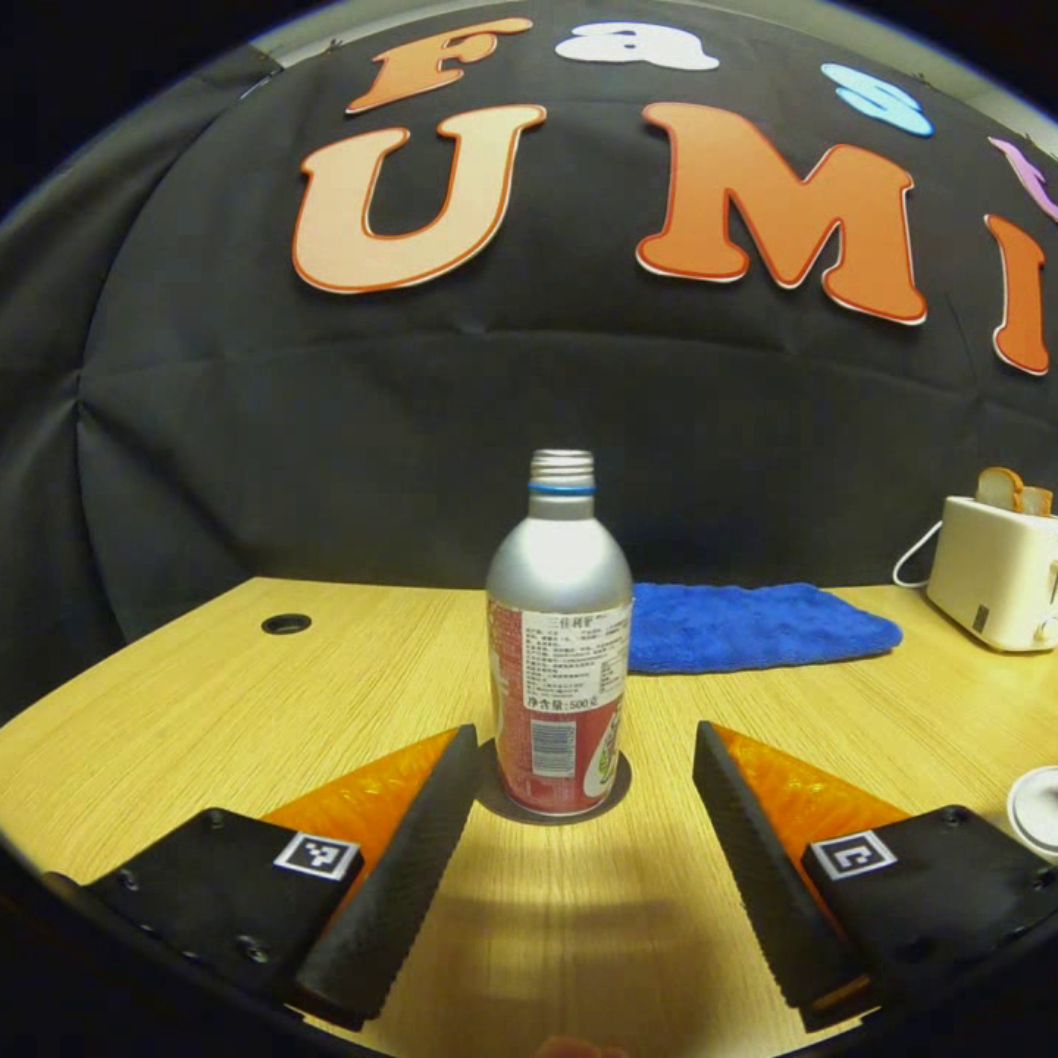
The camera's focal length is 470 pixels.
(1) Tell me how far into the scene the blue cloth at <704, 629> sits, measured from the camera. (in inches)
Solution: about 17.5 in
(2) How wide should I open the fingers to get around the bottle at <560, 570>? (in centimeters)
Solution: about 6.1 cm
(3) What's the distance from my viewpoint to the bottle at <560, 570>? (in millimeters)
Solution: about 188 mm
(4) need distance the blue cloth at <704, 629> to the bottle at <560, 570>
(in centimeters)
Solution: about 30.1 cm
